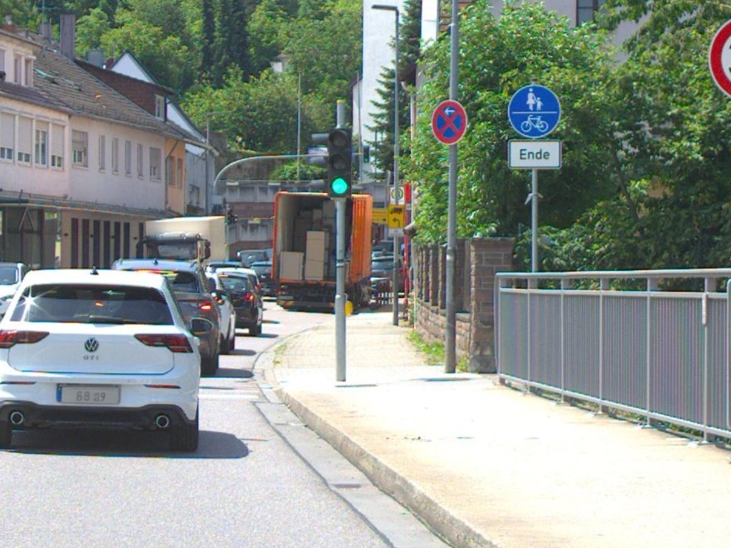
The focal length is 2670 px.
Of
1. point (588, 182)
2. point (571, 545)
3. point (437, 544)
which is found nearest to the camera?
point (571, 545)

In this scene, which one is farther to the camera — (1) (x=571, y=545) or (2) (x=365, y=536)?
(2) (x=365, y=536)

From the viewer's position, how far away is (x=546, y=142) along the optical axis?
3029cm

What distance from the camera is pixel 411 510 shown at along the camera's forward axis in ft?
54.0

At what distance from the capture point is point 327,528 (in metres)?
15.2

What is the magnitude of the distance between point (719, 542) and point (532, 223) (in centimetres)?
2471

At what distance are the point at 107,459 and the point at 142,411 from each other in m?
0.52

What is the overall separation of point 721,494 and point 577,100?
14.9 m

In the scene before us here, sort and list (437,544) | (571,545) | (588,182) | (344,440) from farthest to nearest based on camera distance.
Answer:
(588,182), (344,440), (437,544), (571,545)

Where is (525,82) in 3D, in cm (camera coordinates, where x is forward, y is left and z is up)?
(3027, -180, 215)

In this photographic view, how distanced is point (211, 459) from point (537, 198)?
17.2m

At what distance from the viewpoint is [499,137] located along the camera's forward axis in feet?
119

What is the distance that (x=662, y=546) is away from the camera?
12.8 metres

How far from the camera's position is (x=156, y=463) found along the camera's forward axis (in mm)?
20145

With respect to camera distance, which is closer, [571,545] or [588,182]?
[571,545]

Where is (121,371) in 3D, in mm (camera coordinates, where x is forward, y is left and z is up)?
(20507, 1877, -746)

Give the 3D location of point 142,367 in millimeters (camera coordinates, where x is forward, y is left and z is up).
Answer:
(20523, 1716, -713)

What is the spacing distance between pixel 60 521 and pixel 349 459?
600cm

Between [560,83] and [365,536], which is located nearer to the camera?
[365,536]

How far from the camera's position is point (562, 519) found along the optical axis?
46.9 feet

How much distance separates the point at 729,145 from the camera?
113ft

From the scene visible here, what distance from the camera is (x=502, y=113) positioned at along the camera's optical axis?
36826 millimetres

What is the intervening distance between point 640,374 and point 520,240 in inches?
460
